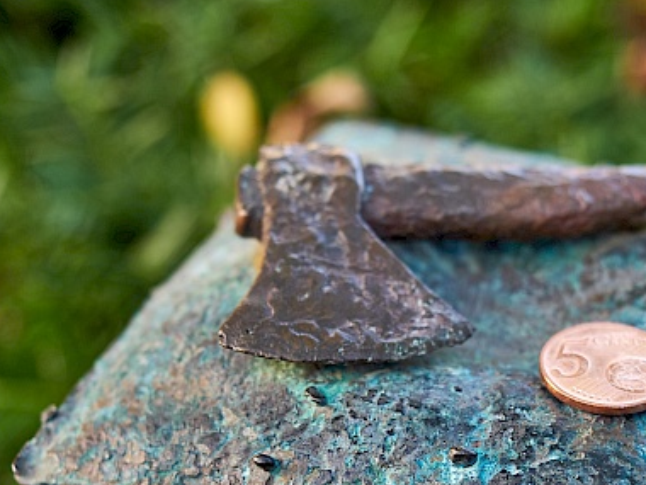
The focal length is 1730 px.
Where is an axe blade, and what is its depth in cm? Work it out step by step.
Pixel: (330, 273)
Edge pixels: (259, 160), (388, 359)
Size in pixels = sqrt((388 - 259)^2 + (359 - 160)^2) = 237 px
Real size: about 3.7 cm
Depth = focal length * real size / size in pixels = 1730 * 3.7 / 237 = 27.0 cm
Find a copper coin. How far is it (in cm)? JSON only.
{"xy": [607, 368], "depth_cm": 26.3}
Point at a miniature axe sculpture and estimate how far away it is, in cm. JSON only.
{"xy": [408, 319], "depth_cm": 26.7}
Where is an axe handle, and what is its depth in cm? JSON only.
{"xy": [617, 199], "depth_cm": 29.4}
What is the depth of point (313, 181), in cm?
28.3
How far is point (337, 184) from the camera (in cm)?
28.3
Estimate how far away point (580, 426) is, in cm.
25.8
